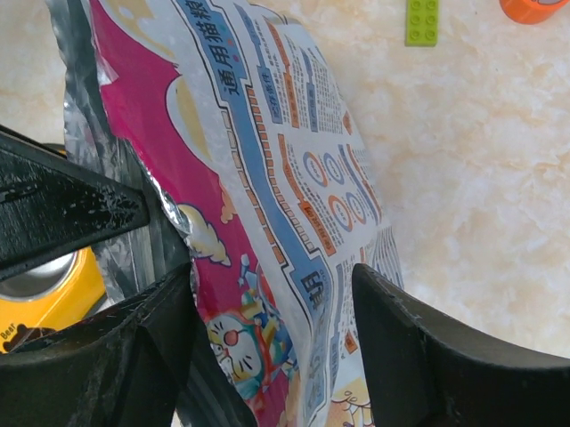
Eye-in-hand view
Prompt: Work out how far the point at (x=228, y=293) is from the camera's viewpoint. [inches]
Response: 5.0 in or so.

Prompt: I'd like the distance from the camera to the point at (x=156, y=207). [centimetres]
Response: It's about 14.5 cm away.

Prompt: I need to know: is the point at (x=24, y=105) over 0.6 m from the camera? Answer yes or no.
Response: no

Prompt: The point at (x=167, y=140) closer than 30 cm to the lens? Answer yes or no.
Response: yes

